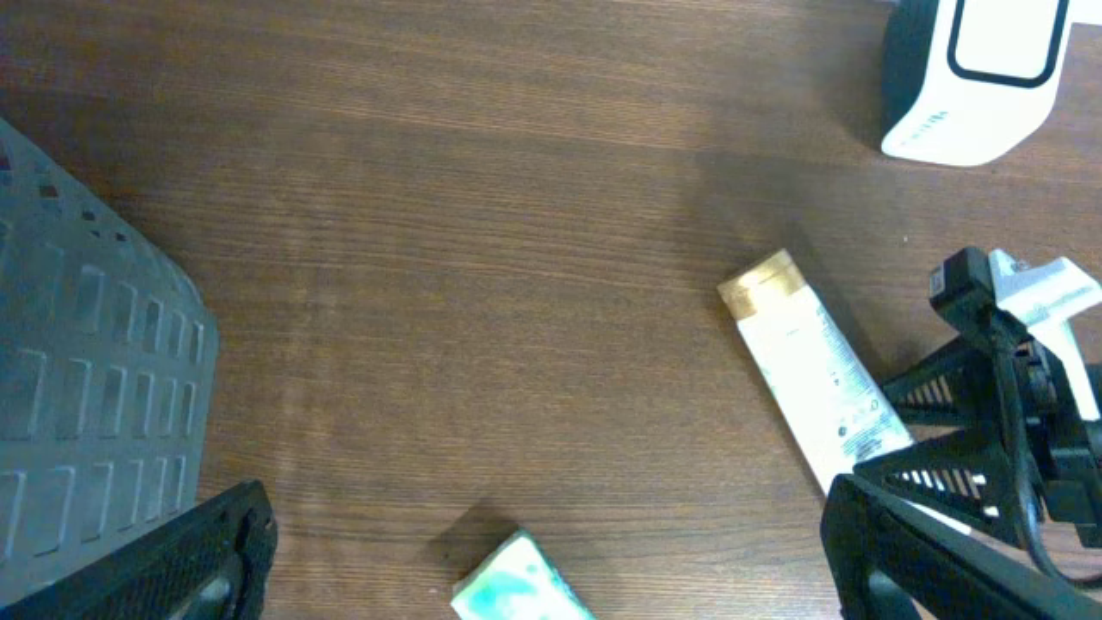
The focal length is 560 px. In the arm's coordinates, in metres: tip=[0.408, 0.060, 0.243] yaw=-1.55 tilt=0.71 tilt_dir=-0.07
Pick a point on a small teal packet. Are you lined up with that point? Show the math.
Small teal packet: at (513, 588)
Where the gripper would land if lowered vertically: (518, 469)
Offset right in the picture ≈ -0.001 m
Offset up in the picture ≈ -0.061 m
Picture right, in the arm's axes = (cos(yaw), sin(yaw)) = (cos(-1.55), sin(-1.55)) = (0.021, -1.000)
Picture up, in the arm's axes = (-sin(yaw), cos(yaw)) = (1.000, 0.021)
Move = offset right × picture right + offset up × picture up = -0.001 × (0.021, -1.000) + (-0.061) × (1.000, 0.021) = (-0.061, 0.000) m
Goal = tip + move = (0.408, 0.060) + (-0.061, 0.000) = (0.347, 0.060) m
Length of the move = √((-0.061)² + 0.000²) = 0.061 m
Lined up (within 0.02 m)? 0.061 ≥ 0.02, so no
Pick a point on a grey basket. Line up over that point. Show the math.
Grey basket: at (109, 333)
Where the gripper would land if lowered vertically: (518, 469)
Offset right in the picture ≈ -0.162 m
Offset up in the picture ≈ 0.053 m
Picture right, in the arm's axes = (cos(yaw), sin(yaw)) = (cos(-1.55), sin(-1.55)) = (0.021, -1.000)
Picture up, in the arm's axes = (-sin(yaw), cos(yaw)) = (1.000, 0.021)
Move = offset right × picture right + offset up × picture up = -0.162 × (0.021, -1.000) + 0.053 × (1.000, 0.021) = (0.050, 0.163) m
Goal = tip + move = (0.408, 0.060) + (0.050, 0.163) = (0.458, 0.223) m
Length of the move = √(0.050² + 0.163²) = 0.170 m
Lined up to begin with (within 0.02 m)? 0.170 ≥ 0.02, so no
